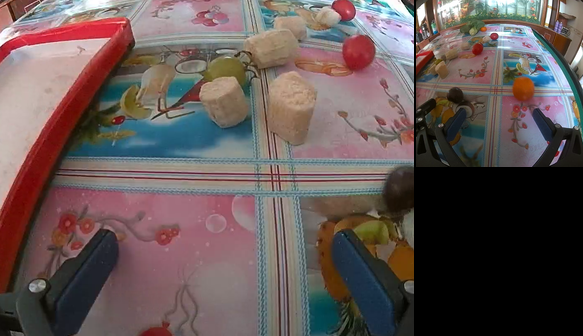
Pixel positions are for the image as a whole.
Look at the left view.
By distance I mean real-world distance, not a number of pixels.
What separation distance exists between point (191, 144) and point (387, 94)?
0.540 ft

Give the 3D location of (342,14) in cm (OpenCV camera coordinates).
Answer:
(16.0, -18.3, 23.2)

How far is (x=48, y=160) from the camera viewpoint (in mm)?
124

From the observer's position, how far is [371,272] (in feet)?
0.231

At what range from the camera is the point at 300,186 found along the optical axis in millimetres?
126

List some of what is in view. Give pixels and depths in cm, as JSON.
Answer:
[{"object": "green fruit", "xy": [226, 69], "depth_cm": 15.3}]

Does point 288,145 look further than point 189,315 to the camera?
Yes

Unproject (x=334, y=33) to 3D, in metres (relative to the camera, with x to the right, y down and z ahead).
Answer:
(0.136, -0.145, 0.222)

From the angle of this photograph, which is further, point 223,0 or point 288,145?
point 223,0

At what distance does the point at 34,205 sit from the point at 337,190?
165 mm

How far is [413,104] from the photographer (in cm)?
15.8

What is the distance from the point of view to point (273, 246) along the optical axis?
110 millimetres

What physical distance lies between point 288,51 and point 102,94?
144mm

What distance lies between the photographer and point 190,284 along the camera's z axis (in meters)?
0.103

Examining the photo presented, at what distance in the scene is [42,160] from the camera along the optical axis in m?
0.118

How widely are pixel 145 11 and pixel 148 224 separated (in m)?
0.272

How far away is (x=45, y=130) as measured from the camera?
11.7 centimetres

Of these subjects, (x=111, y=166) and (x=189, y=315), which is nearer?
(x=189, y=315)
